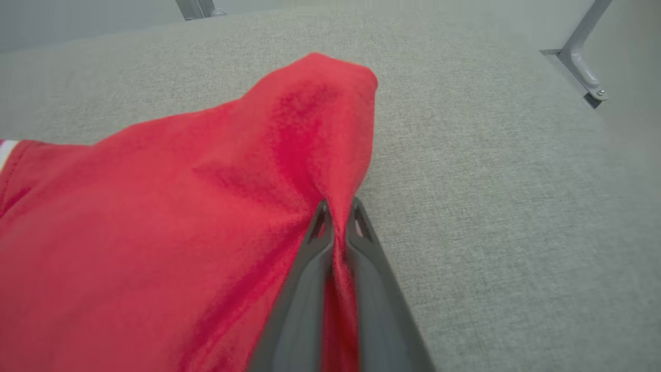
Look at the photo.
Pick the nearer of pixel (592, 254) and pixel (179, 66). Pixel (592, 254).
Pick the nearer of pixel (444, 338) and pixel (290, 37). Pixel (444, 338).
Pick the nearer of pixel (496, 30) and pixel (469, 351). Pixel (469, 351).
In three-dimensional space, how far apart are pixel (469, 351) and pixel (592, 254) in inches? Roughly 3.7 inches.
